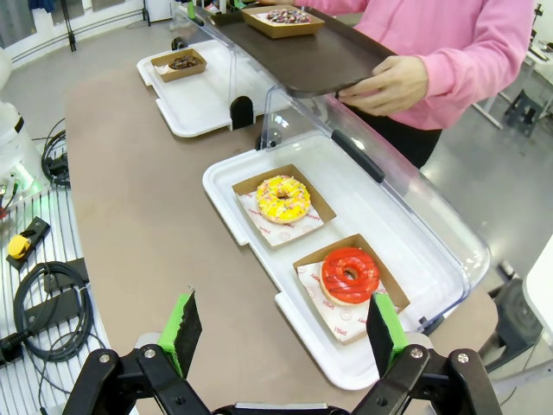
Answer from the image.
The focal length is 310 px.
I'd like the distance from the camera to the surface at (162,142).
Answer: That's 64.8 cm.
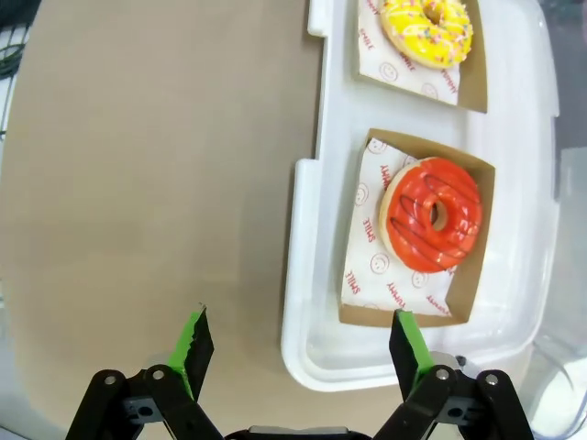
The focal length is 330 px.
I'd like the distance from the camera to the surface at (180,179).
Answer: That's 23.7 cm.
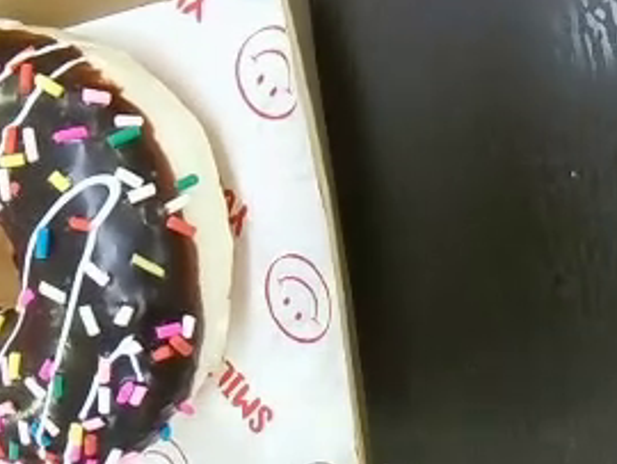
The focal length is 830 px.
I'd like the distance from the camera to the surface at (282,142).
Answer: That's 15.7 cm.
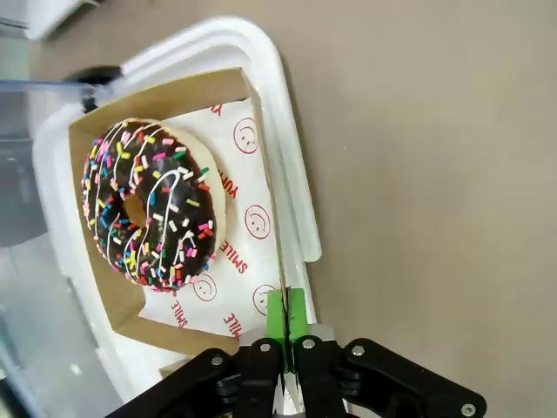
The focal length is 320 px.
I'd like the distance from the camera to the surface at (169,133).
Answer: That's 13.7 cm.
